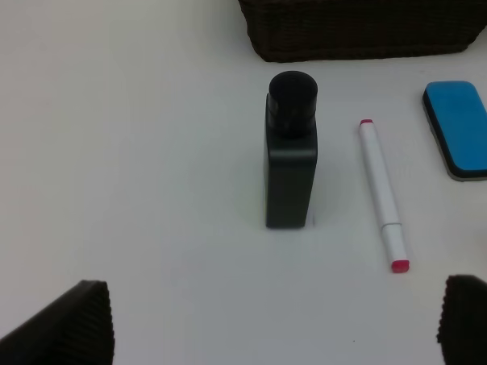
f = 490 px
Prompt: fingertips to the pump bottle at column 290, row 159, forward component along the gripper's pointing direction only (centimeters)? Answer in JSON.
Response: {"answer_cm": 21}

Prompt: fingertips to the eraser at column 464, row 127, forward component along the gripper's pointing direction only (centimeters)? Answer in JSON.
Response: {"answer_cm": 34}

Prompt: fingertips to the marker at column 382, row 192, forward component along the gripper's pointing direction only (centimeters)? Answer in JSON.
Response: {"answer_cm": 28}

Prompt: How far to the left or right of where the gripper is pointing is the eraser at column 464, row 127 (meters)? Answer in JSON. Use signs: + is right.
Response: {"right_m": 0.19}

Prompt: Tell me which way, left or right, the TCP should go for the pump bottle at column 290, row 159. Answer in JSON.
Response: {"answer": "right"}

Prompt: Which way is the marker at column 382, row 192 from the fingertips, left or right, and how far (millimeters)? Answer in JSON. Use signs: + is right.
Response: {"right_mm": 101}

